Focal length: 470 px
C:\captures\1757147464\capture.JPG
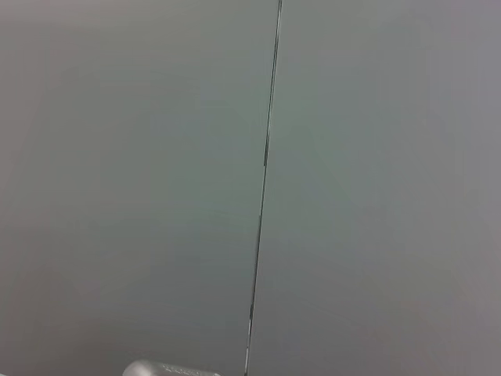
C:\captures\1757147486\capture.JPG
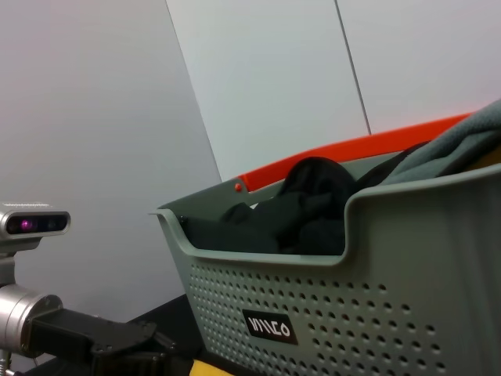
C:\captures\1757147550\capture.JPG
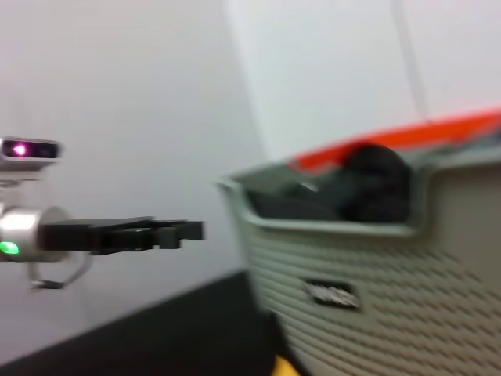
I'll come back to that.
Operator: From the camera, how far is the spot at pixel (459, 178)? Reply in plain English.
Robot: The depth at the spot at pixel (459, 178) is 253 mm.
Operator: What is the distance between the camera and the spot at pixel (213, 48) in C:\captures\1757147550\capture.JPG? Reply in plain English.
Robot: The spot at pixel (213, 48) in C:\captures\1757147550\capture.JPG sits 796 mm from the camera.
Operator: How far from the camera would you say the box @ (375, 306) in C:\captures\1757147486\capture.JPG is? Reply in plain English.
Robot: The distance from the camera to the box @ (375, 306) in C:\captures\1757147486\capture.JPG is 263 mm.
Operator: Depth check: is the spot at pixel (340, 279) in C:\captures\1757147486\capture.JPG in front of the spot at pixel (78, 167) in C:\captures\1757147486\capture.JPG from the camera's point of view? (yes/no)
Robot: Yes.
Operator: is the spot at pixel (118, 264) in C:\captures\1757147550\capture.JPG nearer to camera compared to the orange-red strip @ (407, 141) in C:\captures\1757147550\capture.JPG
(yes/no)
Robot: No.
